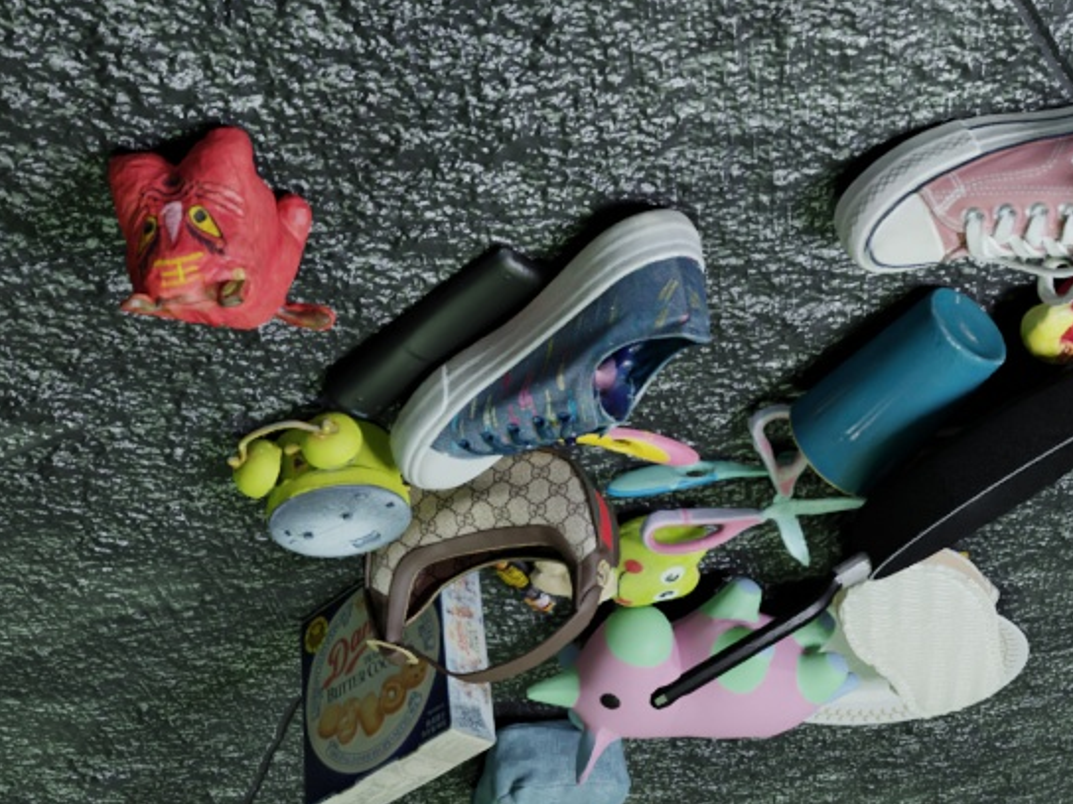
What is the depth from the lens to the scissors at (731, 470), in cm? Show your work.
Opposite edges: (611, 480), (811, 553)
Physical span parallel to the image plane ≈ 13.8 cm
Span in the image = √((811 − 611)² + (553 − 480)²) = 213 px
Focal length ≈ 1810 px
Distance = focal length × physical span / span in the image = 1810 × 13.8 / 213 = 117.3 cm
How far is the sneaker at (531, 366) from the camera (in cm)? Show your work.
Opposite edges: (408, 483), (701, 241)
Physical span parallel to the image plane ≈ 20.8 cm
Span in the image = √((701 − 408)² + (483 − 241)²) = 380 px
Distance = focal length × physical span / span in the image = 1810 × 20.8 / 380 = 99.1 cm
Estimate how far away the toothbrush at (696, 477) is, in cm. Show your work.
Opposite edges: (606, 486), (761, 467)
Physical span parallel to the image plane ≈ 10.1 cm
Span in the image = √((761 − 606)² + (486 − 467)²) = 156 px
Distance = focal length × physical span / span in the image = 1810 × 10.1 / 156 = 117.2 cm
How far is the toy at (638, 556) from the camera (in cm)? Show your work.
Opposite edges: (530, 580), (723, 537)
Physical span parallel to the image plane ≈ 13.3 cm
Span in the image = √((723 − 530)² + (580 − 537)²) = 198 px
Distance = focal length × physical span / span in the image = 1810 × 13.3 / 198 = 121.6 cm
